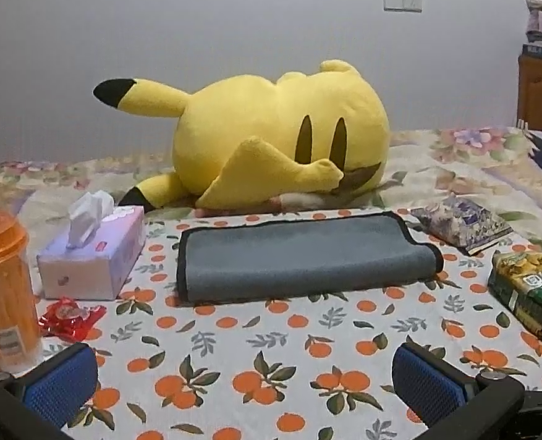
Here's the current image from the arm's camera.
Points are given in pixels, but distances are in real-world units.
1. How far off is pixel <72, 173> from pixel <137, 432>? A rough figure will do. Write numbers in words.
eighty centimetres
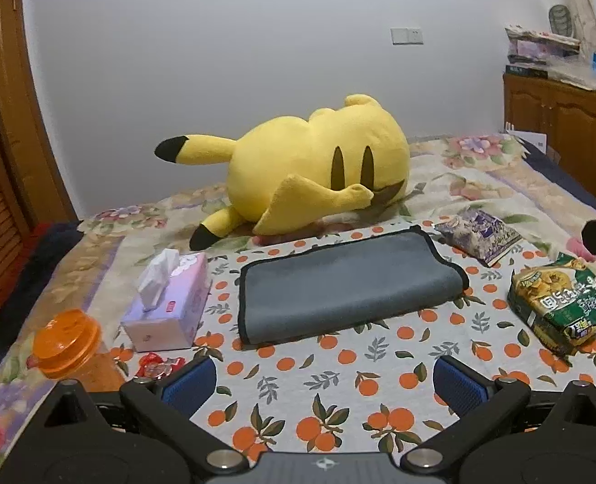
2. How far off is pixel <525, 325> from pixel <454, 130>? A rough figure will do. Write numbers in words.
one hundred sixty-three centimetres
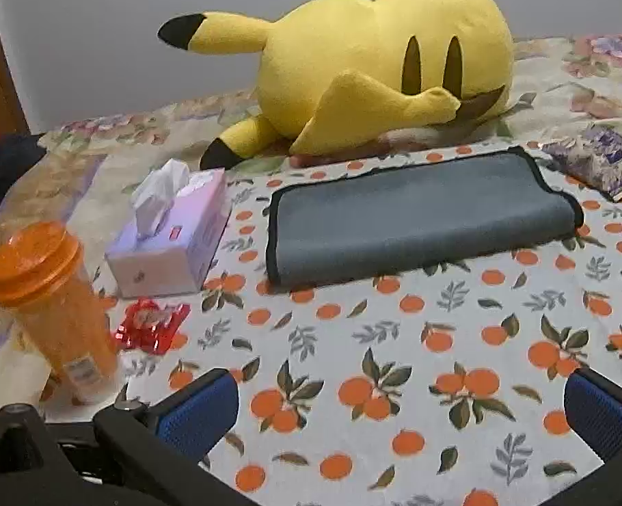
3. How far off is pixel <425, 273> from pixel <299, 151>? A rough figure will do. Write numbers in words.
thirty-three centimetres
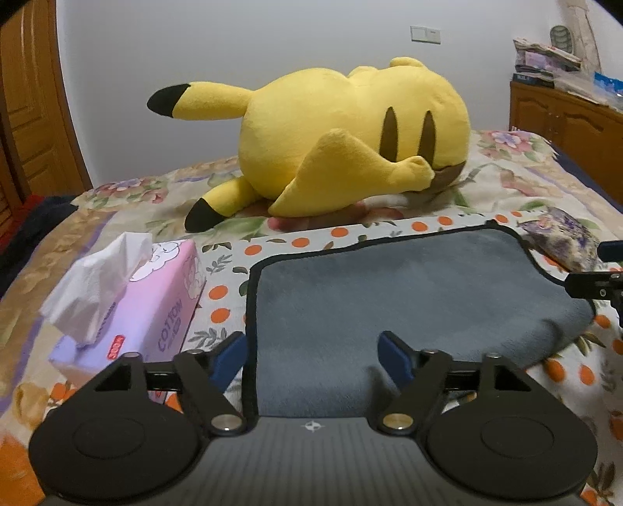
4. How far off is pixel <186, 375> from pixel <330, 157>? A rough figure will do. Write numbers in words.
twenty-eight centimetres
